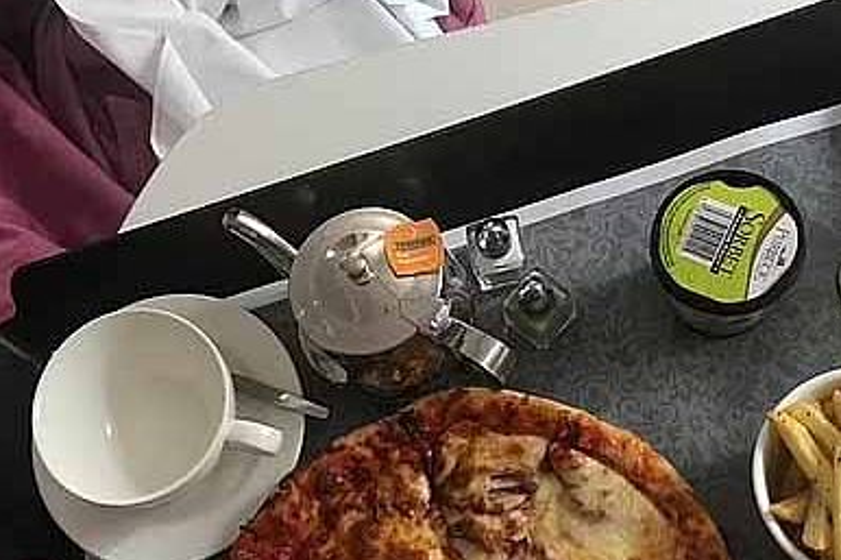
0.7 feet of clearance, enough for the white ceramic mug seen at (138, 410)? Return a boolean.
true
What's the camera's distance to the white saucer seen at (216, 489)? Use feet.
about 4.1 feet
I want to know how far the white ceramic mug seen at (138, 410) is from the camera. Use feet.
about 4.1 feet
